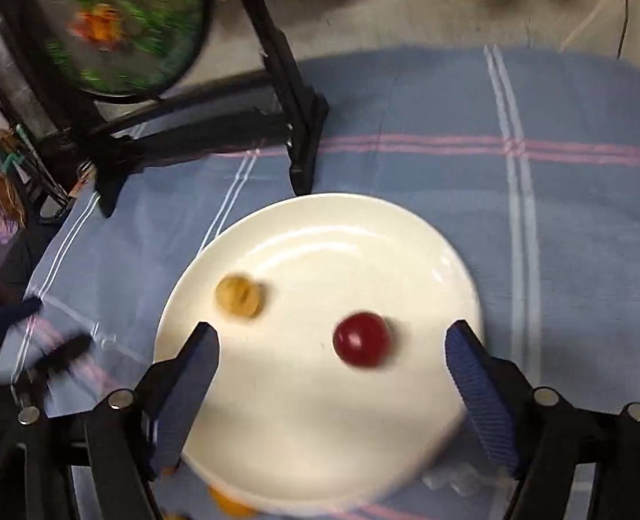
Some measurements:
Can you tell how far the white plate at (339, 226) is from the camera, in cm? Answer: 30.3 cm
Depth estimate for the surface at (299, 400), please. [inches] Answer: 9.8 in
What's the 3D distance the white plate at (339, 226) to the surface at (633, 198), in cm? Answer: 27.3 cm
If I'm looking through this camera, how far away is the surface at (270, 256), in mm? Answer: 322 mm
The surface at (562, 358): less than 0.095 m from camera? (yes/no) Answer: No
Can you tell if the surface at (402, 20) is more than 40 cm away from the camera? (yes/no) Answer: Yes
